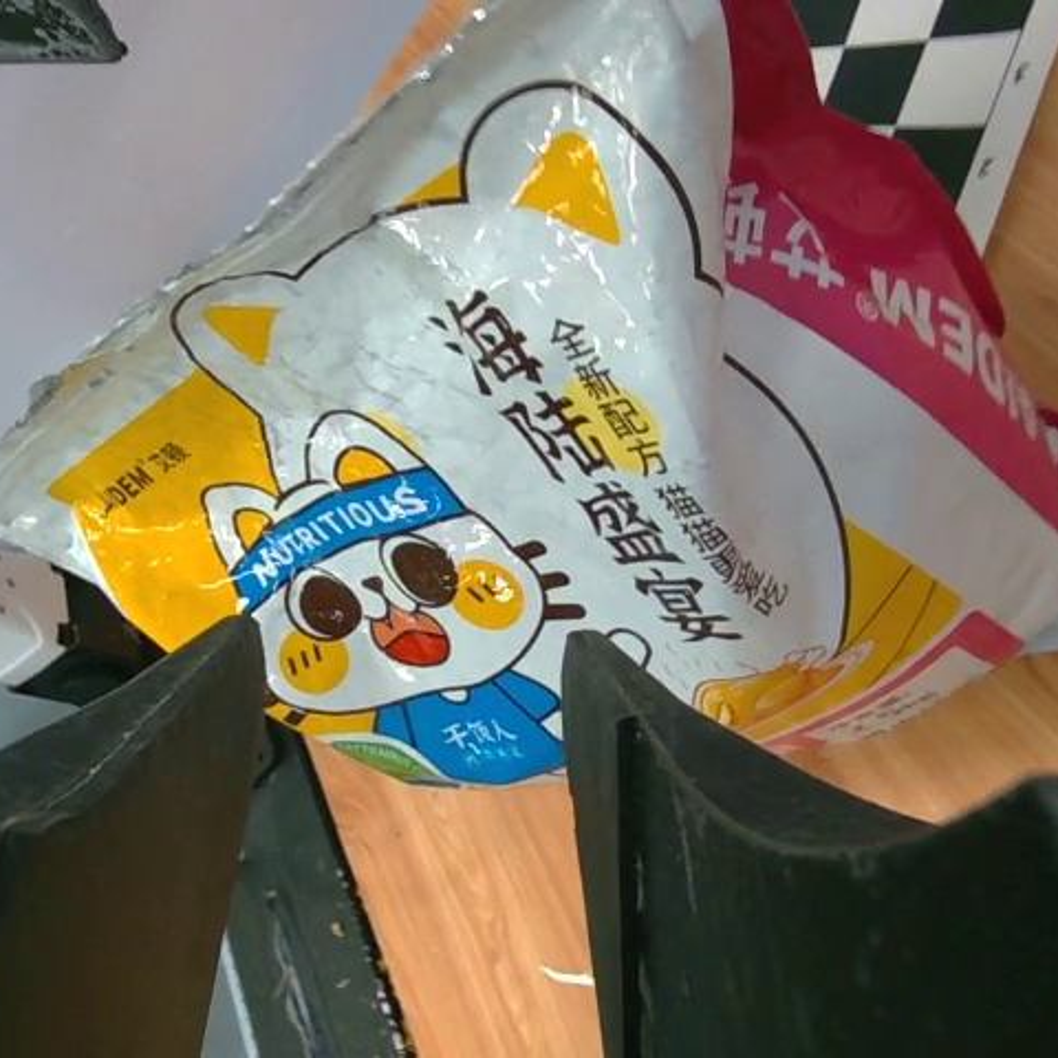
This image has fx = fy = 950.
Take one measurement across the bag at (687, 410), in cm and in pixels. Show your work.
Physical span ≈ 25.0 cm
Opposite edges: (309, 735), (941, 192)
Span in the image = √((941 − 309)² + (735 − 192)²) = 833 px
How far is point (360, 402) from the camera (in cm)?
24.4
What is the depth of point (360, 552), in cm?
28.4
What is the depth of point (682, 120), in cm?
15.8
